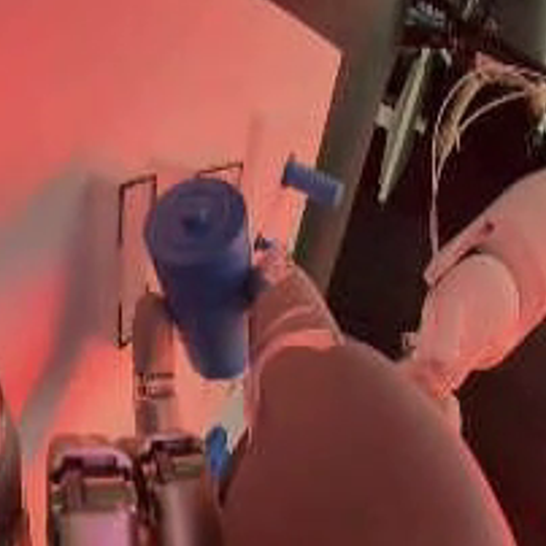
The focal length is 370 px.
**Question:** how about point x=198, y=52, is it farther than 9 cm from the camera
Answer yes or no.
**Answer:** Yes

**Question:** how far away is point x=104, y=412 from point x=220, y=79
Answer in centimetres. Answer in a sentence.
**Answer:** distance from point x=220, y=79 to point x=104, y=412 is roughly 13.9 cm

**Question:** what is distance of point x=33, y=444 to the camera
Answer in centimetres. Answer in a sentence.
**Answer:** In this image, the depth of point x=33, y=444 is roughly 11.4 cm.

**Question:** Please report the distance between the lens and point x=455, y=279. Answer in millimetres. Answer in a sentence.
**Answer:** In camera coordinates, point x=455, y=279 has a depth of 333 mm.

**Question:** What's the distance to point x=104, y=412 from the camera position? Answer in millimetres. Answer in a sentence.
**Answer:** The camera is separated from point x=104, y=412 by 153 mm.

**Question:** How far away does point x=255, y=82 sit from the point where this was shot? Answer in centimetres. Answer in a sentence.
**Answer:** Point x=255, y=82 has a depth from the camera of 20.1 cm.

